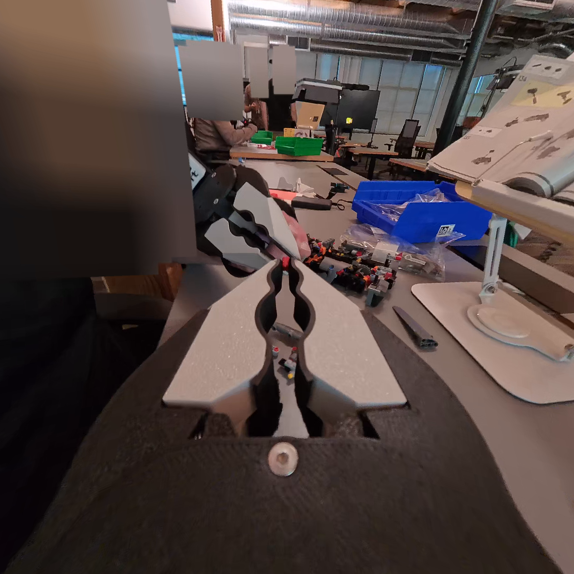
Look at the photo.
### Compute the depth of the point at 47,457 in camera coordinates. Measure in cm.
22 centimetres, roughly.

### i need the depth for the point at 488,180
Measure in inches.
The camera is 13 inches from the point at 488,180.

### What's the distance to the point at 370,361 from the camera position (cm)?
7 centimetres or so.

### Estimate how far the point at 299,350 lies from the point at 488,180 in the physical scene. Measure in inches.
About 15 inches apart.

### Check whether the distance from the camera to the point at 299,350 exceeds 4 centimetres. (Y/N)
Y

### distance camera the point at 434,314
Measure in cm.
It's 38 centimetres away.

